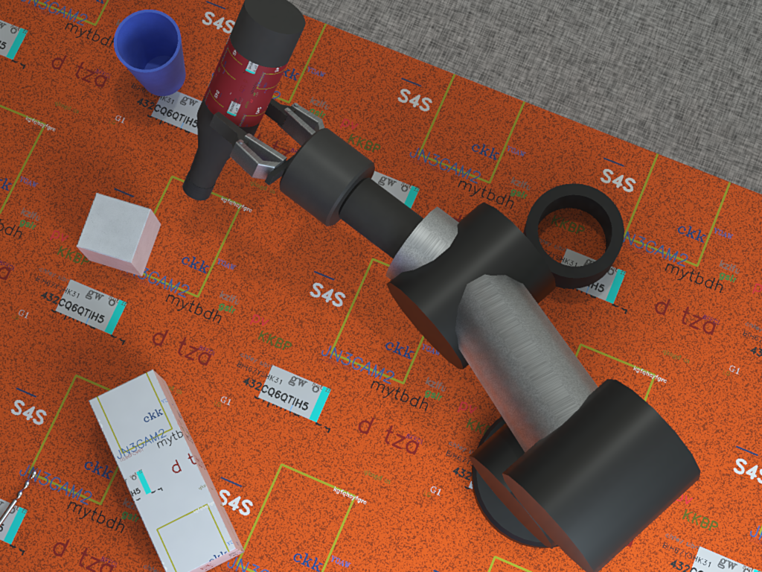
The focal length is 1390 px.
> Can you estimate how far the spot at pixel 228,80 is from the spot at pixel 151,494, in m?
Roughly 0.40 m
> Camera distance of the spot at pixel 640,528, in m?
Roughly 1.10 m
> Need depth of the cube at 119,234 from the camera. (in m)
Roughly 1.42 m
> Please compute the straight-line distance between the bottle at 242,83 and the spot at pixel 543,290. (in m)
Roughly 0.34 m
